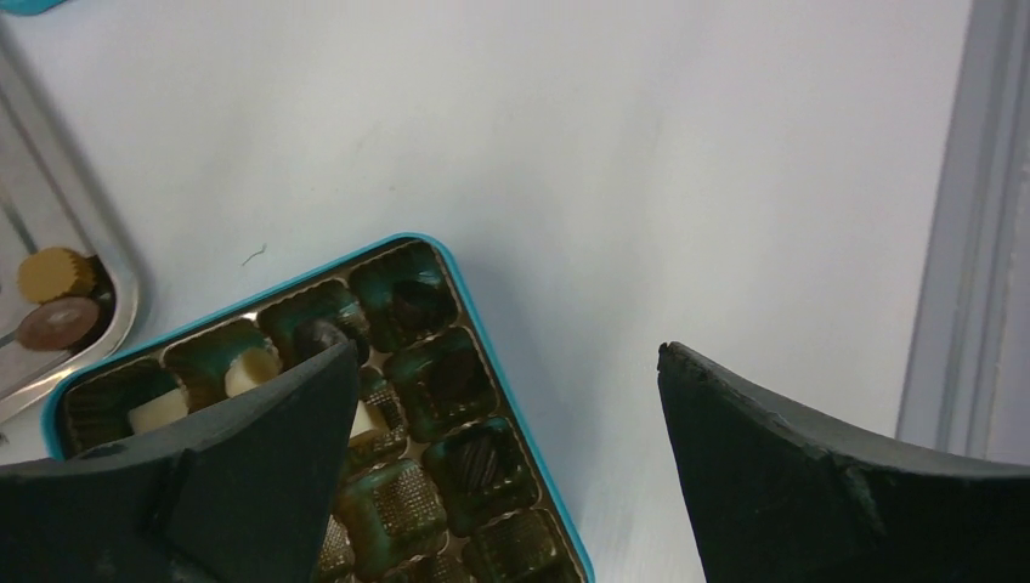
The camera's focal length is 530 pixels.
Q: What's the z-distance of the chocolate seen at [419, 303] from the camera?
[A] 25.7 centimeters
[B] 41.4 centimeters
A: A
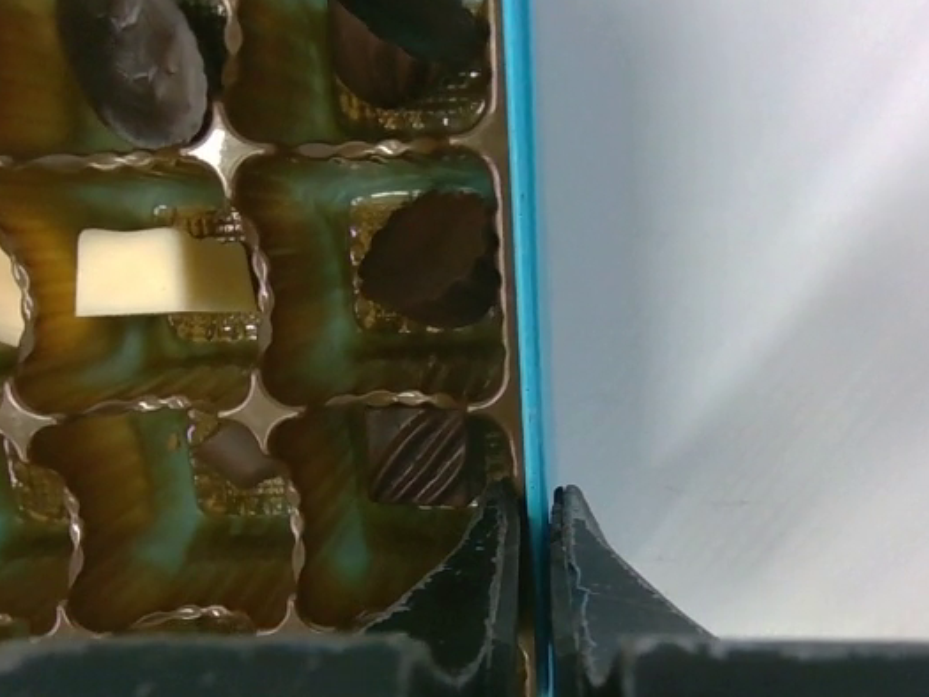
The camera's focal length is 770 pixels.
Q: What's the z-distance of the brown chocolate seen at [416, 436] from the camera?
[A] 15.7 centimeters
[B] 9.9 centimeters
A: A
